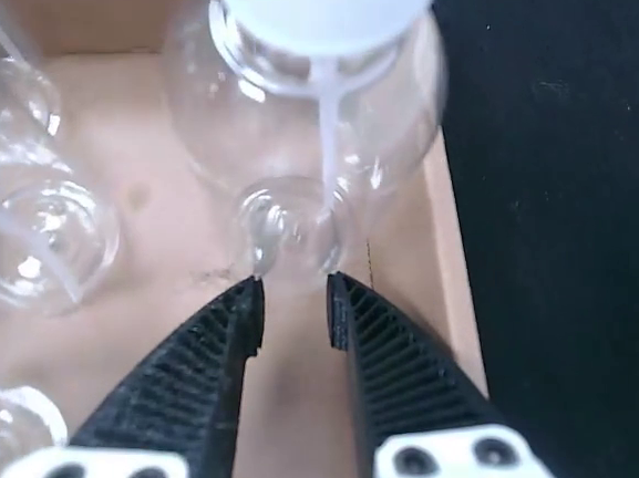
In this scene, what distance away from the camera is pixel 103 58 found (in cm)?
16.1

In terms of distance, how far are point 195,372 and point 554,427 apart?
0.341ft

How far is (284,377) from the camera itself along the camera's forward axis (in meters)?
0.142

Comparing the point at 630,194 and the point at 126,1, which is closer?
the point at 126,1

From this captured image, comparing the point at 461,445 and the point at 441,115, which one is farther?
the point at 441,115

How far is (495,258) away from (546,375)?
0.119ft

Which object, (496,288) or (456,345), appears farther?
(496,288)

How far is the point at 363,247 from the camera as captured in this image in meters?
0.147

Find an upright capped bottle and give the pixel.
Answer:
[306,113]

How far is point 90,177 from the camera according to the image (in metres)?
0.151

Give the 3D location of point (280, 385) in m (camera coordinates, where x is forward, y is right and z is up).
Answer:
(0.141, -0.011, -0.041)

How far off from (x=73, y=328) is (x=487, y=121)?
142 millimetres

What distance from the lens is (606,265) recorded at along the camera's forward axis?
0.156m

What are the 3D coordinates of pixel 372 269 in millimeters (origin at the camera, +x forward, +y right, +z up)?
(146, 15, -9)

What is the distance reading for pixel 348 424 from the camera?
0.458ft

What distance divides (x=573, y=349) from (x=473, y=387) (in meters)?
0.071

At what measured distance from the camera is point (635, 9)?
0.591 ft

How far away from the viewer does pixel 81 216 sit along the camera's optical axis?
14.8cm
